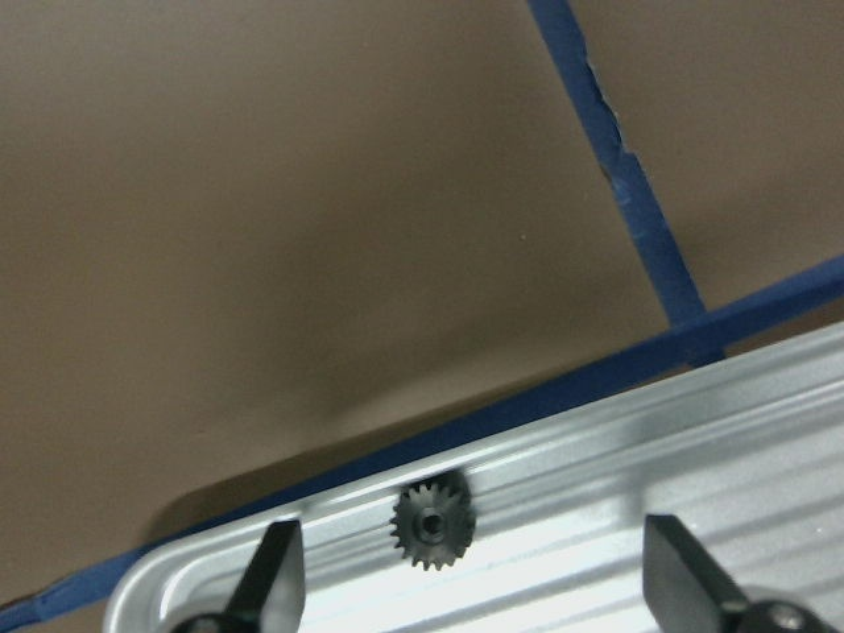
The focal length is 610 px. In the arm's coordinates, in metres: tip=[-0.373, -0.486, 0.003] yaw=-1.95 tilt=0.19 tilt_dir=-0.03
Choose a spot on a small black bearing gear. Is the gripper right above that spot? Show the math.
Small black bearing gear: at (435, 514)
Going straight down, the gripper lands at: (469, 537)
Error right in the image: about -0.009 m
Error up in the image: about 0.006 m
Image right, in the arm's axes = (cos(yaw), sin(yaw)) = (cos(-1.95), sin(-1.95)) = (-0.370, -0.929)
Image up, in the arm's axes = (-sin(yaw), cos(yaw)) = (0.929, -0.370)
Move = error right * image right + error up * image up = -0.009 * (-0.370, -0.929) + 0.006 * (0.929, -0.370) = (0.009, 0.006) m
Target = tip + move = (-0.373, -0.486) + (0.009, 0.006) = (-0.364, -0.480) m
Length of the move = sqrt(0.009^2 + 0.006^2) = 0.011 m
Lined up (within 0.02 m)? 0.011 < 0.02, so yes
